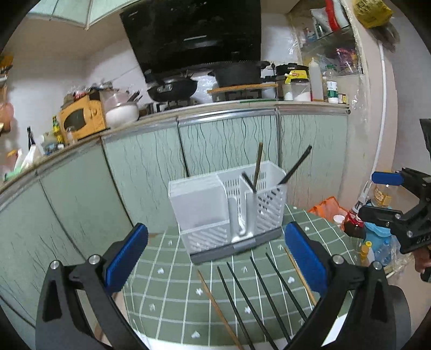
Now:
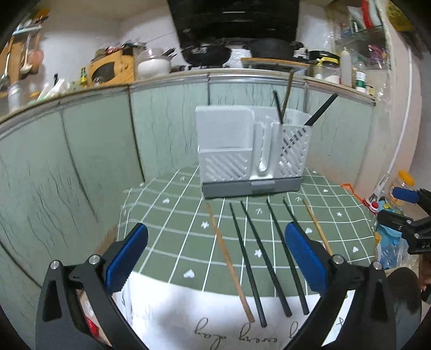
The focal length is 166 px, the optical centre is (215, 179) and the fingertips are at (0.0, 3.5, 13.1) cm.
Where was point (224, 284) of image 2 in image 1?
[224, 338]
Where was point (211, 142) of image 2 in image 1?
[189, 219]
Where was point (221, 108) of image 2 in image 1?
[194, 186]
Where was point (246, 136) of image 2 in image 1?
[222, 210]
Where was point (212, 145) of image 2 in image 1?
[192, 222]
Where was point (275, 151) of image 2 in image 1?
[252, 215]
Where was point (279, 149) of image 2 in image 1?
[255, 212]
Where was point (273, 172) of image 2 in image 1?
[253, 231]
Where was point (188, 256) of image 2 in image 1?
[191, 321]
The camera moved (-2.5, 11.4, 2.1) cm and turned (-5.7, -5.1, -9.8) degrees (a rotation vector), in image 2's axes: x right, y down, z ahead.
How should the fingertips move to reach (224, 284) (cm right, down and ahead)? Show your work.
In image 1: (224, 338)
Lens distortion: too large to triangulate
Depth by eye ≈ 19.3 cm
Right of the camera ≈ 1.1 cm
Down from the camera ≈ 14.3 cm
From the fingertips = (right, down, depth) − fingertips = (1.1, 14.3, 19.3) − (0.0, 3.5, 13.1) = (1.1, 10.8, 6.2) cm
Between the fingers? no
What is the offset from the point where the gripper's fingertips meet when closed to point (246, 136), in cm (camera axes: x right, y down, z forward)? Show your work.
In image 1: (222, 210)
Lens distortion: small
Without the rotation = (222, 210) rotated by (5.7, 5.1, 9.8) degrees = (233, 195)
Parallax in y = 195 − 136 = 59 px
Pixels from centre = 195 − 179 = 16 px
Depth = (focal length × move down − pixels from centre × move ahead) / parallax = (166 × 11.4 − 16 × 2.1) / 59 = (1892.4 − 33.6) / 59 = 1858.8 / 59 = 31.5 cm
Right of the camera ≈ 6.0 cm
Down from the camera ≈ -8.3 cm
From the fingertips = (right, down, depth) − fingertips = (6.0, -8.3, 31.5) − (0.0, 3.5, 13.1) = (6.0, -11.8, 18.4) cm
Between the fingers? no
